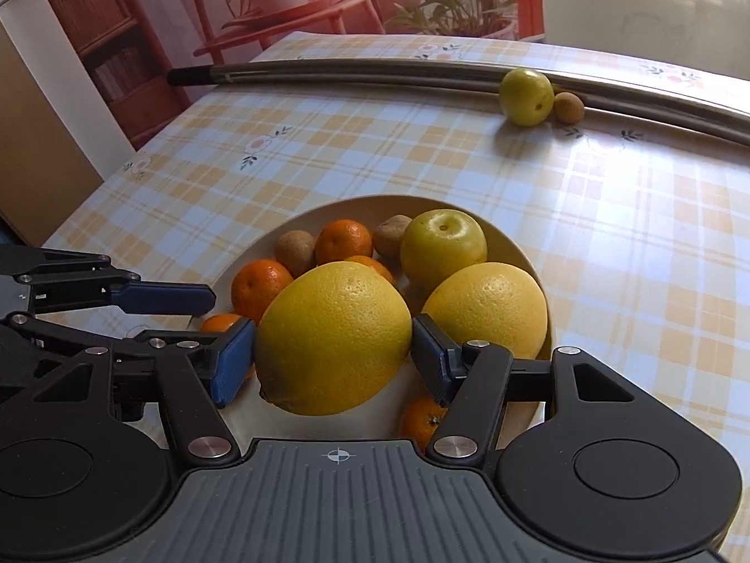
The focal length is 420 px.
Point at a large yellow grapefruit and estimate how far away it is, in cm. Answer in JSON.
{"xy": [333, 336], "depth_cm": 12.1}
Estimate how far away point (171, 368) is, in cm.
8.1
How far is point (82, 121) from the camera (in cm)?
101.7
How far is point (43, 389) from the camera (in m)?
0.063
